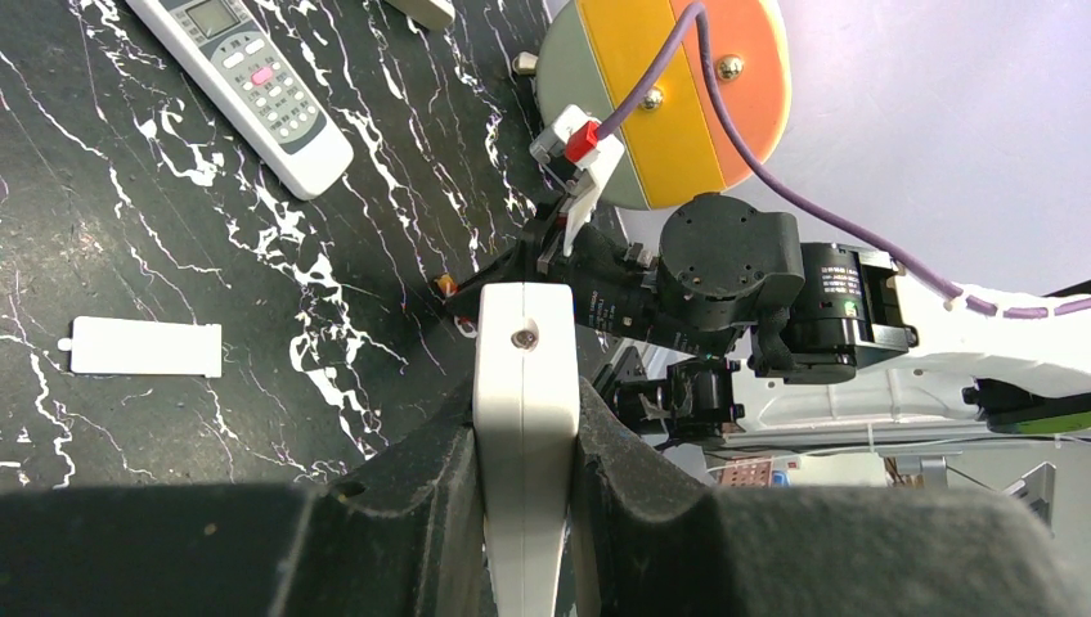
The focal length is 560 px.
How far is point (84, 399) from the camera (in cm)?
23.0
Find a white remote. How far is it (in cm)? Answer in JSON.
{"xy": [524, 347], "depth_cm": 11.4}
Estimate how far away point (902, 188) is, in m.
0.671
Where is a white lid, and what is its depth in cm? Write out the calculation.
Position in the image: (144, 347)
Edge pixels: (139, 374), (140, 320)
Span in pixels = √((140 - 139)² + (374 - 320)²) = 54 px
True span ≈ 2.5 cm
Distance from the camera = focal length × true span / span in pixels = 560 × 2.5 / 54 = 25.9 cm
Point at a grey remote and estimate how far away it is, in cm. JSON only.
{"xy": [245, 84], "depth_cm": 29.9}
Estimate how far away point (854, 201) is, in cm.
70.0
